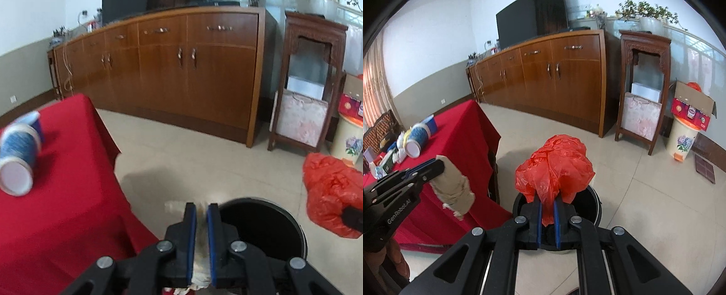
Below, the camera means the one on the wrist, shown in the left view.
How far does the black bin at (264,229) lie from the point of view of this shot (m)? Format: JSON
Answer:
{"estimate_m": 0.446}
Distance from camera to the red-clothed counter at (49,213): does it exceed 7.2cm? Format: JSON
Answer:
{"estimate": true}
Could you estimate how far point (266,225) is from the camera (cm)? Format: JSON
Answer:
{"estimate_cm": 43.6}
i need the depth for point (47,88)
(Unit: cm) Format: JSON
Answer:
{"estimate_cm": 228.1}
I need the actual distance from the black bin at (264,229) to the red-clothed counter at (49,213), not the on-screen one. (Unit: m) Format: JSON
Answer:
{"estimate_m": 0.486}
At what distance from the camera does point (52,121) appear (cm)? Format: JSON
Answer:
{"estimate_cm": 39.0}
